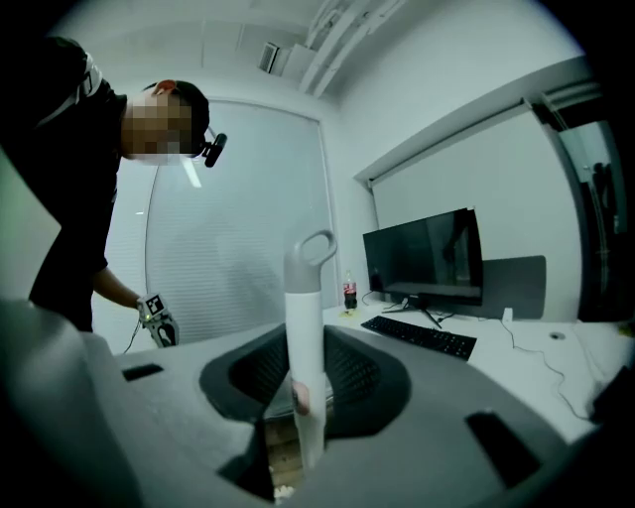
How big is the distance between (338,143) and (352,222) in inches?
29.95

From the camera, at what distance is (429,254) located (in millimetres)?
550

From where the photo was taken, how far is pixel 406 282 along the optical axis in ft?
2.203

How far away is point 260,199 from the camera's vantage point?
2.826 ft

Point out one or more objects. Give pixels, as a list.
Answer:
- white broom handle (305, 328)

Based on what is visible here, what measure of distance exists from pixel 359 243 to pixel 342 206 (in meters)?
0.310

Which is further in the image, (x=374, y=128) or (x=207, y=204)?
(x=374, y=128)

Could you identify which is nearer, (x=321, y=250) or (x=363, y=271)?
(x=321, y=250)

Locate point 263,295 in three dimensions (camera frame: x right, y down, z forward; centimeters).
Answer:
(-27.8, 24.1, 82.8)

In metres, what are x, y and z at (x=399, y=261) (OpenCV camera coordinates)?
(0.446, 0.041, 0.700)

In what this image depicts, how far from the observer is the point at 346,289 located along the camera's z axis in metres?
0.886

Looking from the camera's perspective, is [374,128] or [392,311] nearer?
[392,311]

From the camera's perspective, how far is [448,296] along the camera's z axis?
0.478 meters

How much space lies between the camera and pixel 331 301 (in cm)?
100.5

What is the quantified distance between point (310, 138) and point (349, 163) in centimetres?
40.1

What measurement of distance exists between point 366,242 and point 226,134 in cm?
118.7

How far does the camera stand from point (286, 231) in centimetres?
91.6

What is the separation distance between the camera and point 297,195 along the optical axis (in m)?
0.968
